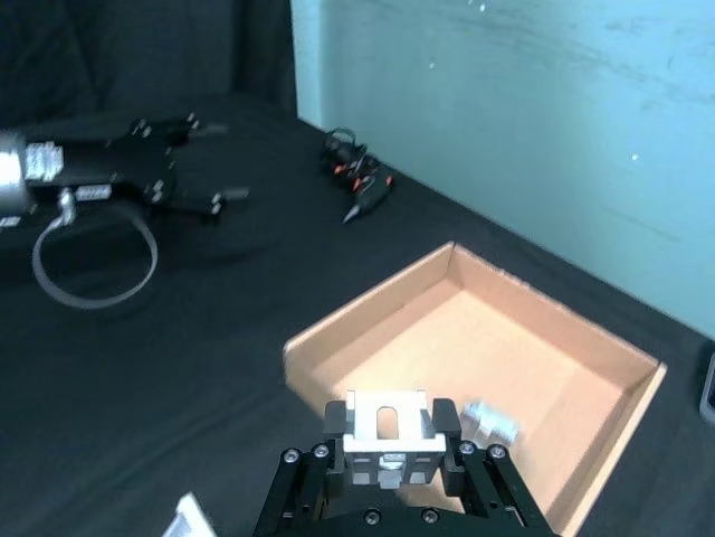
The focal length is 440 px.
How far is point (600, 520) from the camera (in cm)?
27.3
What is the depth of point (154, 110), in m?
0.72
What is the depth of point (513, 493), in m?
0.12
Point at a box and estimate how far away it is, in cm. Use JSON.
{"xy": [453, 329], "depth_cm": 38.7}
